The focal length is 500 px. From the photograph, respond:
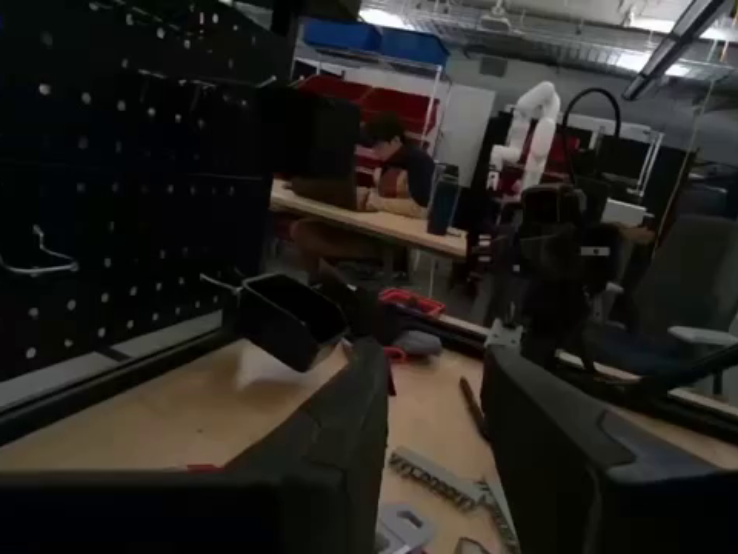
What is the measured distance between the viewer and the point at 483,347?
29.28 inches

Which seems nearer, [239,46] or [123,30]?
[123,30]

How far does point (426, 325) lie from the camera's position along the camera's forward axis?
78.9 cm

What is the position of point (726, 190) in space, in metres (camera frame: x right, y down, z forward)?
(3.017, -0.733, 4.051)

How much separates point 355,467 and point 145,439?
384 millimetres

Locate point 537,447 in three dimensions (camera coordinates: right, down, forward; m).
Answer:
(0.026, 0.026, 0.075)

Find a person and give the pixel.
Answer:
(392, 154)

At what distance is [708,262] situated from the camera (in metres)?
1.502

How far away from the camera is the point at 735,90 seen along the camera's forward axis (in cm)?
392.9

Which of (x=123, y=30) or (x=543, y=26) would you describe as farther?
(x=543, y=26)

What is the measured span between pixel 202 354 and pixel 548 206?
16.94 inches

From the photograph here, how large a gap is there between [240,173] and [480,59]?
4203 mm

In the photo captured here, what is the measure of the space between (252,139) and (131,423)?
13.36 inches

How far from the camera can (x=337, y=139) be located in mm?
548

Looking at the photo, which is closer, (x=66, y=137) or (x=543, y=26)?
(x=66, y=137)

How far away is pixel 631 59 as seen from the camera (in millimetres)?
3967

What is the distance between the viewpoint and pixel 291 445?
64 mm

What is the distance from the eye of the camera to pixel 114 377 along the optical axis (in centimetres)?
45.0
